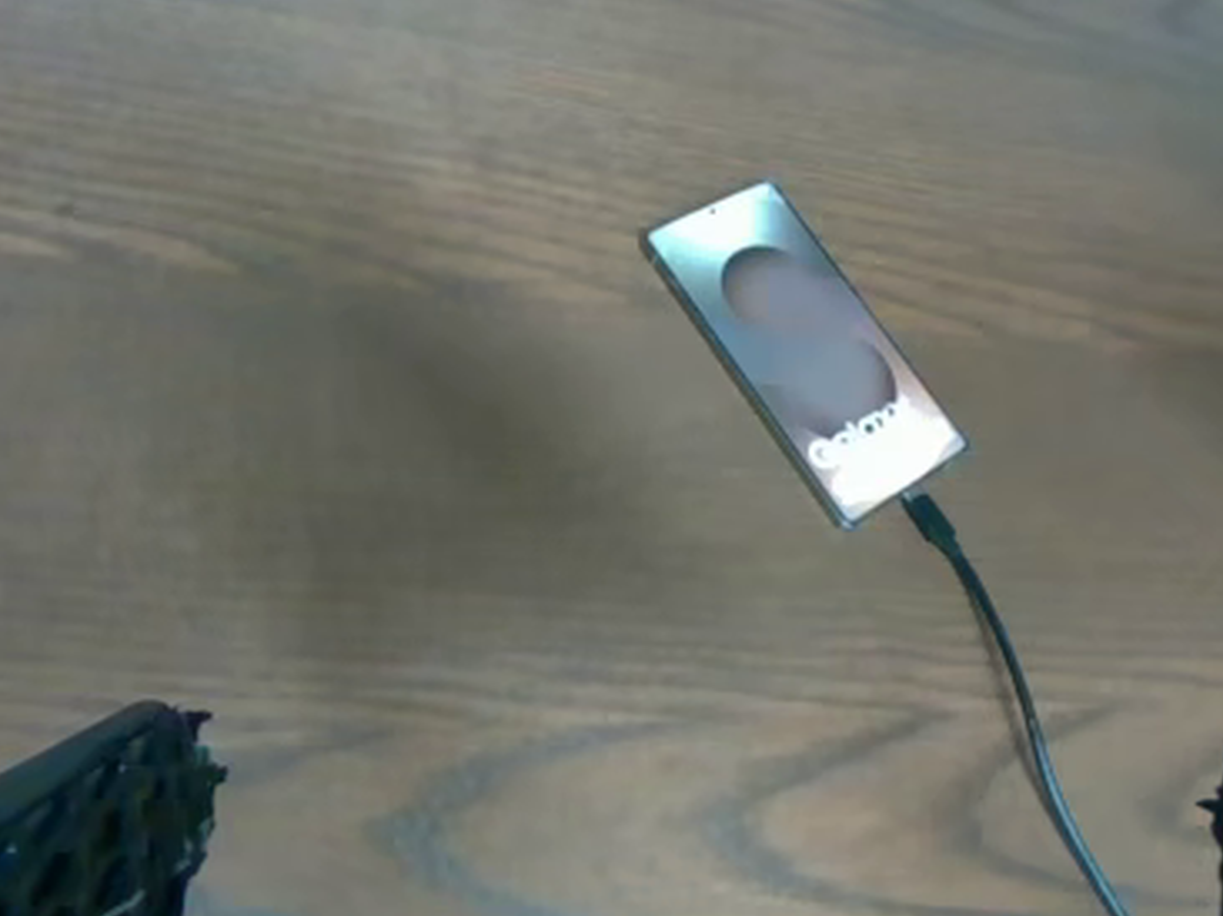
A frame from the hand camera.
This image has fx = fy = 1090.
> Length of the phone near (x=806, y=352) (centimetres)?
I'd say 15.8 cm.
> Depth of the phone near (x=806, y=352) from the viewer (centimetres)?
Looks like 48.9 cm.
